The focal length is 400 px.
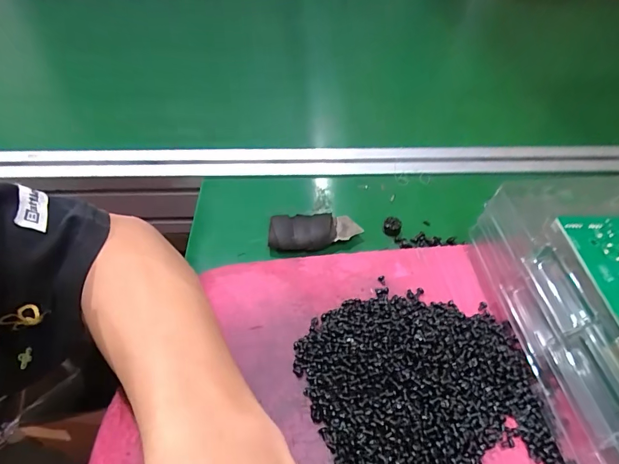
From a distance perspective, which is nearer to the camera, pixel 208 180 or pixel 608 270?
pixel 608 270

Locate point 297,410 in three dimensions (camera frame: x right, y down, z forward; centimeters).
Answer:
(-0.7, 10.3, 23.1)

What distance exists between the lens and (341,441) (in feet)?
0.706

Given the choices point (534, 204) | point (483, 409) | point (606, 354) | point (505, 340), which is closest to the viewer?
point (606, 354)

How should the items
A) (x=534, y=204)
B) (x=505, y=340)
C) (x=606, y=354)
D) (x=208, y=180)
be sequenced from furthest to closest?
(x=208, y=180) > (x=534, y=204) > (x=505, y=340) > (x=606, y=354)

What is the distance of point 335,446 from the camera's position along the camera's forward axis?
215 millimetres

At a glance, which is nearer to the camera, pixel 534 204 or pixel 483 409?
pixel 483 409

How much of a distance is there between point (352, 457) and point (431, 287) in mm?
126

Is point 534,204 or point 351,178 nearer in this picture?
point 534,204

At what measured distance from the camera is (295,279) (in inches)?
11.34

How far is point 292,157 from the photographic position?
1.294ft

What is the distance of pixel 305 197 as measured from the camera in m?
0.356

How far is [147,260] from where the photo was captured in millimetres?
246

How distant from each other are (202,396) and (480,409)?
0.156 m

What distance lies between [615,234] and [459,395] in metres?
0.140

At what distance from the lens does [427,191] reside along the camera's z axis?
35.3 cm

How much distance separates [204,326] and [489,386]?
165 mm

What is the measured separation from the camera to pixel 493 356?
24.0 cm

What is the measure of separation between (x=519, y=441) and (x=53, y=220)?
1.009 ft

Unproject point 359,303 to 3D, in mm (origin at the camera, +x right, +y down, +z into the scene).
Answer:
(34, 49, 274)

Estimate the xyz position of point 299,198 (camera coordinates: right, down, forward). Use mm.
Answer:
(-9, -30, 355)

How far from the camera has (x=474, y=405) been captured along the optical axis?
226mm

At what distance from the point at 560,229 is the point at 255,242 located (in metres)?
0.212
